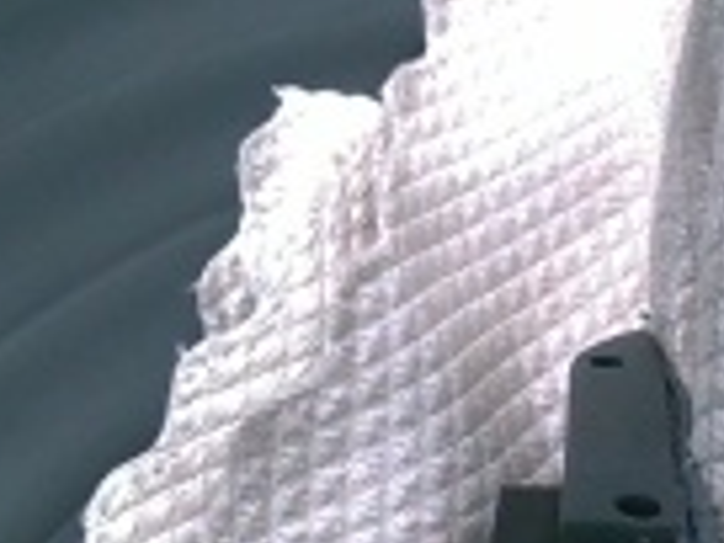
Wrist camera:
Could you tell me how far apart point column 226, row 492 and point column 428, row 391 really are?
~0.026 m.
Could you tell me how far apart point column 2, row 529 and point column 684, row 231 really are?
~0.174 m.
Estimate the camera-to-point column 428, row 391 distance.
~0.138 m.
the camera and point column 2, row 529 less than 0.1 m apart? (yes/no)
No.
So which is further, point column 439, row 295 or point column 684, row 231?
Point column 439, row 295.
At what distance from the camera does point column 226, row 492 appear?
~0.137 m.
